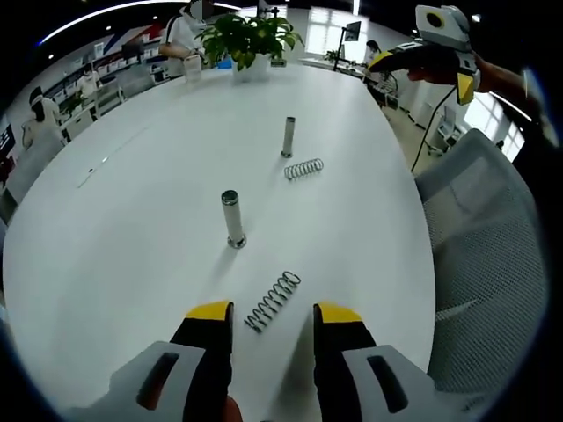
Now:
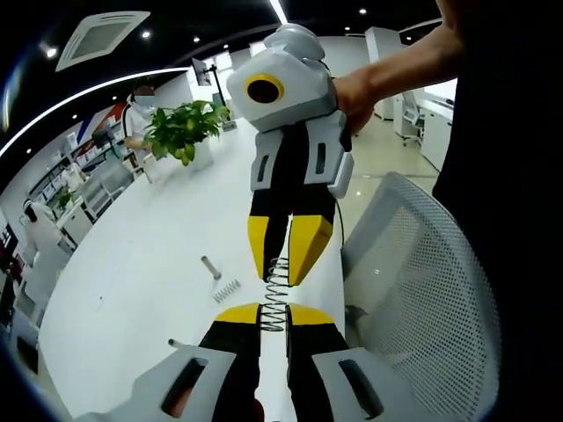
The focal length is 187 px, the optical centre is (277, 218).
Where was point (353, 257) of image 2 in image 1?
[426, 192]
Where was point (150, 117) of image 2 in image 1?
[199, 31]
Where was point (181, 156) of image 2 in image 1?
[239, 59]
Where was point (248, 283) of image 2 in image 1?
[329, 172]
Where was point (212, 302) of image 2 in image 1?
[277, 180]
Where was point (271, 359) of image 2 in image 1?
[368, 269]
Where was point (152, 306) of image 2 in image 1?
[169, 175]
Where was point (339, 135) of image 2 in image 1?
moved
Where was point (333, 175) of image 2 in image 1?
moved
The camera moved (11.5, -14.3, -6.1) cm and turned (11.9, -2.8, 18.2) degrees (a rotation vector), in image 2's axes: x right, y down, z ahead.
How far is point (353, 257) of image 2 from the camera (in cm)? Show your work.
Same point in image 1: (426, 192)
Lens distortion: too large to triangulate
Depth by eye ≈ 30.5 cm
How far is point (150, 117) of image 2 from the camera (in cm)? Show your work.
Same point in image 1: (199, 31)
Lens distortion: too large to triangulate
Depth by eye ≈ 109.2 cm
